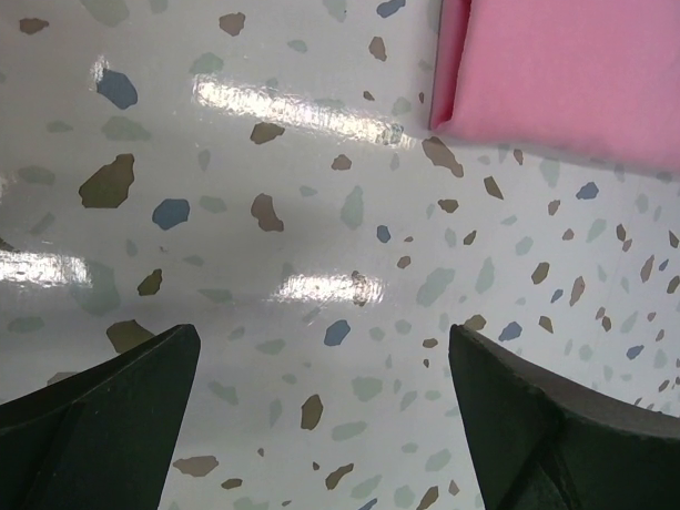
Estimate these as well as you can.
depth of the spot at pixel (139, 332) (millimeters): 187
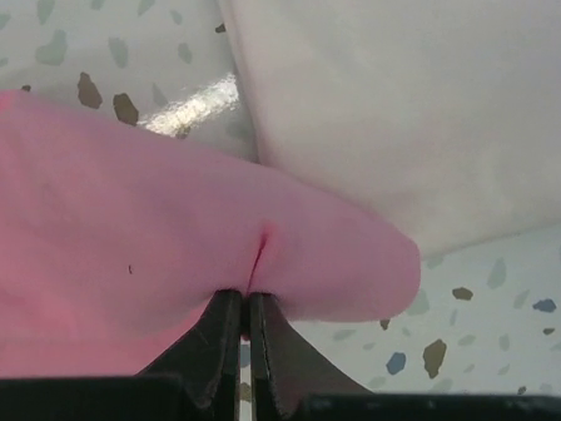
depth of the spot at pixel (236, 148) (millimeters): 291
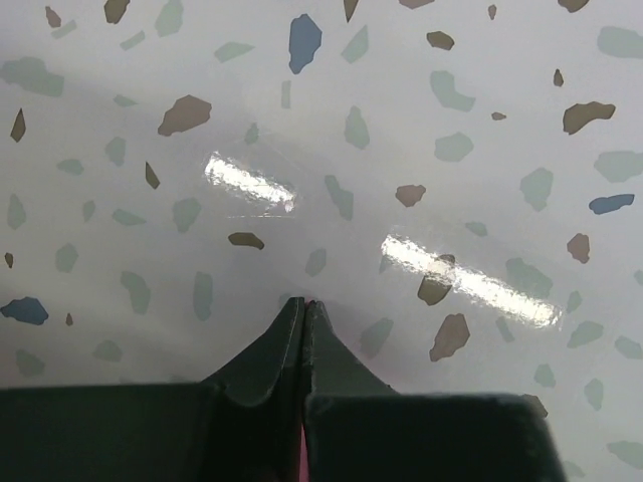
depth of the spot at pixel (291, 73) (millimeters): 147
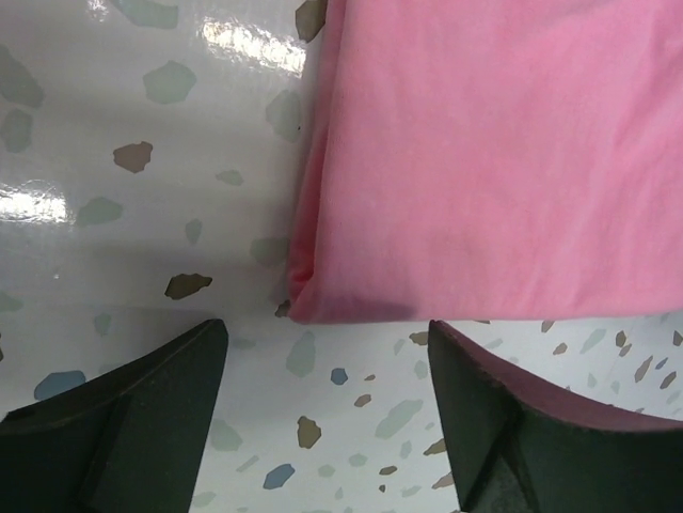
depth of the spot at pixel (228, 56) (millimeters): 121
